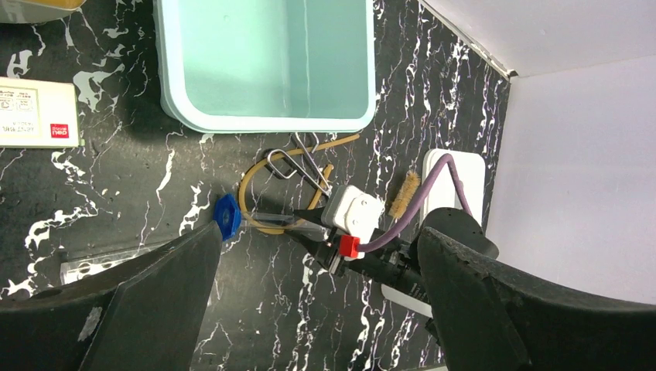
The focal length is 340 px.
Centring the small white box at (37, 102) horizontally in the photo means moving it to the right.
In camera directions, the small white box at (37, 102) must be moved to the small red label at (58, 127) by 10 mm right, 20 mm down and 9 mm forward.
